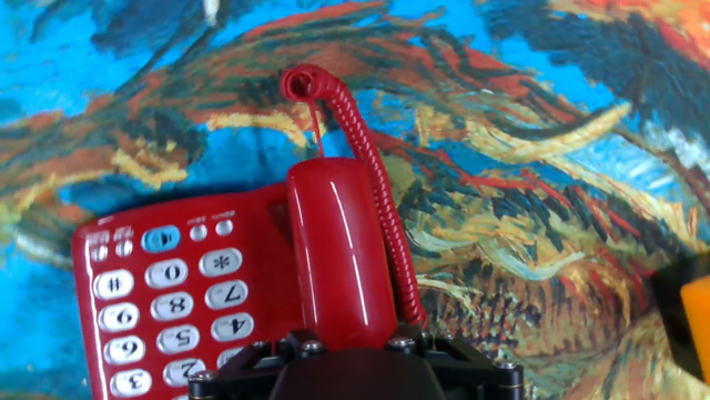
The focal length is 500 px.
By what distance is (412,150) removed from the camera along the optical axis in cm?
32.1

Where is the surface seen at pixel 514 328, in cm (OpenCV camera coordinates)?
(10.4, 8.2, 33.9)

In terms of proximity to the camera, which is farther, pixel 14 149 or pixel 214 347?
pixel 14 149

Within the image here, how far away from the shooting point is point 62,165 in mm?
306

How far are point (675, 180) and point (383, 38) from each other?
0.215m

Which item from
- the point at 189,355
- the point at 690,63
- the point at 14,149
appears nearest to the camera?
the point at 189,355

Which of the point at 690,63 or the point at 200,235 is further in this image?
the point at 690,63

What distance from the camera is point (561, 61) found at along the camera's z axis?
1.050ft

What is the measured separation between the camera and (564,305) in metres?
0.338

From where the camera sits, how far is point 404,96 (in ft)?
1.038

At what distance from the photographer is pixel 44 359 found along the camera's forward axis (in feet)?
1.049

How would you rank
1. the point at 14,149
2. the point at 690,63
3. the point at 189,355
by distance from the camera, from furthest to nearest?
the point at 690,63
the point at 14,149
the point at 189,355

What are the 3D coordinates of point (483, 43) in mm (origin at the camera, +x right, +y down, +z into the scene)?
(77, -102, 315)

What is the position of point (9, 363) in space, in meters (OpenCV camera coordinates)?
(-0.223, 0.100, 0.317)

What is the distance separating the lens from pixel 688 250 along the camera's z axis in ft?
1.117

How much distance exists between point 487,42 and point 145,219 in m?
0.233

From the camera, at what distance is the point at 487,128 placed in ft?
1.053

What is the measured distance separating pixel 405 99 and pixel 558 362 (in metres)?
0.206

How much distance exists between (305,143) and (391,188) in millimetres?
61

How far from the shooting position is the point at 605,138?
0.328 metres

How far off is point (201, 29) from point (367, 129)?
11.7 cm

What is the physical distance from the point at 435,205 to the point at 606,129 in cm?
12.1

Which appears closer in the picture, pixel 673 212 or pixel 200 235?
pixel 200 235
